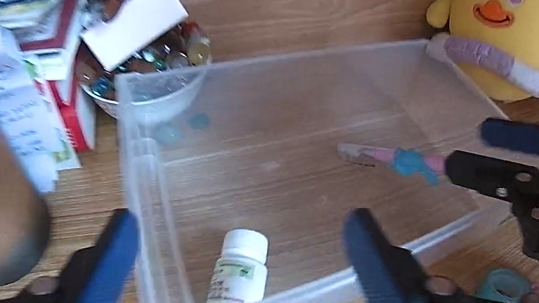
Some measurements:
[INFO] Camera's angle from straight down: 42°
